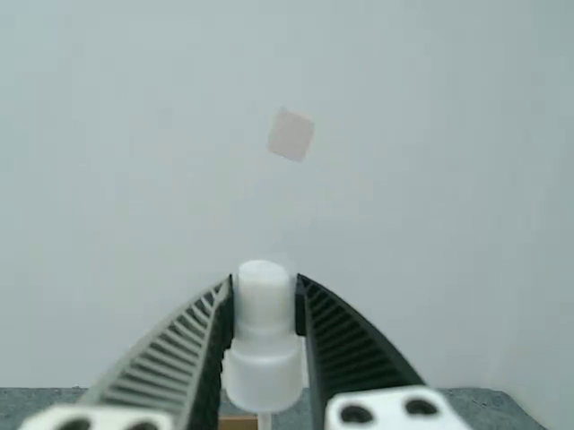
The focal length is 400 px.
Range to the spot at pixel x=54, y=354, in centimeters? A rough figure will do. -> 54
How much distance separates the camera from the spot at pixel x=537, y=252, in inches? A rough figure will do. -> 29
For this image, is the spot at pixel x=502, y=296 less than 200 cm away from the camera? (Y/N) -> Y
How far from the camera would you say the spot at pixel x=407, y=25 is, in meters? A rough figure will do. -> 0.55
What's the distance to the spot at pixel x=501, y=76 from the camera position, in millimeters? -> 614
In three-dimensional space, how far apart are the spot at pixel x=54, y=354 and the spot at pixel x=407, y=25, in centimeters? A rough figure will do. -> 65
